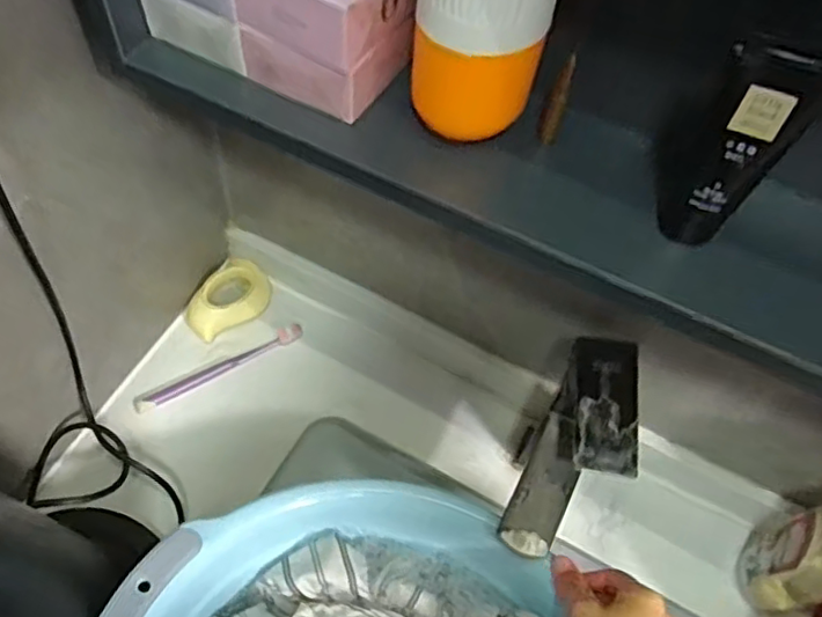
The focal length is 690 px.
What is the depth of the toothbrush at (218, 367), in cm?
72.9
